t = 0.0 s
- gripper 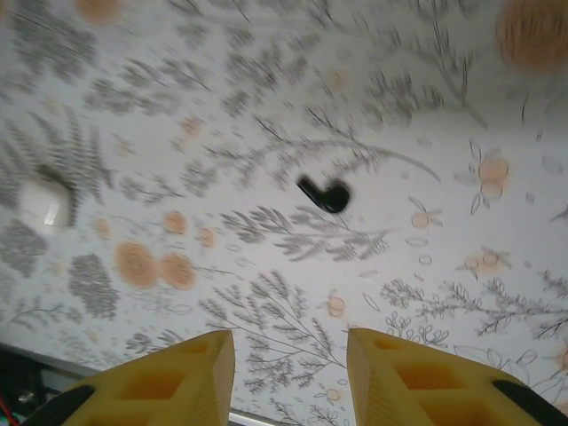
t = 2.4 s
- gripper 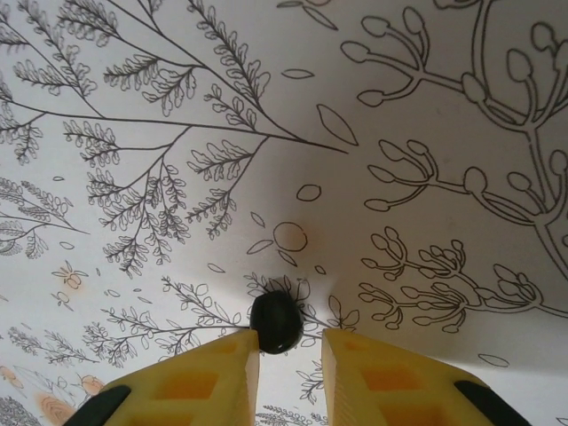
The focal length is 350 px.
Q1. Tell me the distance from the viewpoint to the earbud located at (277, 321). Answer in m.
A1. 0.097 m

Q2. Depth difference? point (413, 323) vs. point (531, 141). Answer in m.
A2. 0.026 m

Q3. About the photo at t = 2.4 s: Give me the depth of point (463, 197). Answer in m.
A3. 0.070 m

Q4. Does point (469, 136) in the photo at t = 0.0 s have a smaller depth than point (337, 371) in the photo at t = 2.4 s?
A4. No

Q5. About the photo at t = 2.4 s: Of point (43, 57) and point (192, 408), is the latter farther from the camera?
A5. No

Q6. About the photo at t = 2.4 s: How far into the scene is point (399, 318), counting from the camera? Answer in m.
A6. 0.089 m

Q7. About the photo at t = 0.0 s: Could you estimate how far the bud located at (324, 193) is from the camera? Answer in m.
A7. 0.203 m

